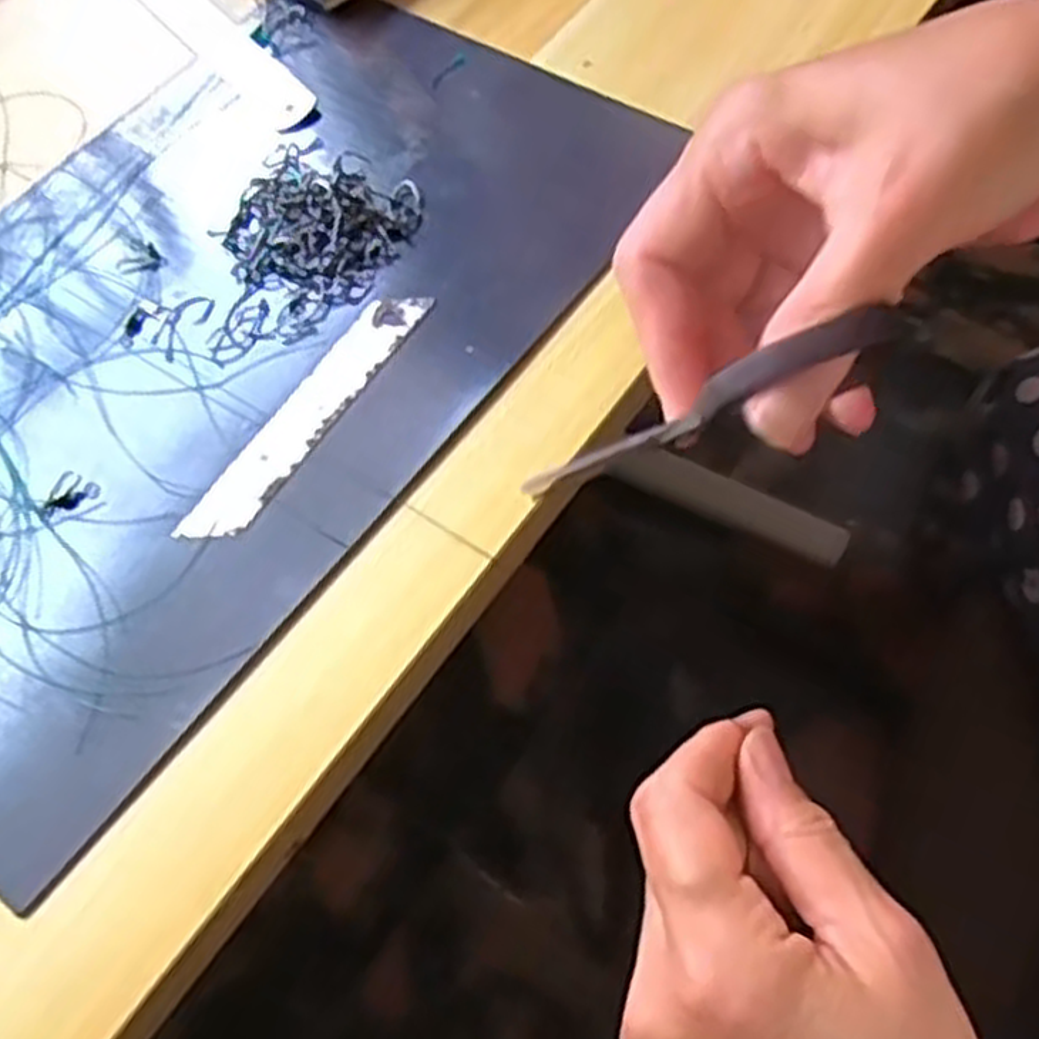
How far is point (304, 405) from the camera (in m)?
0.311
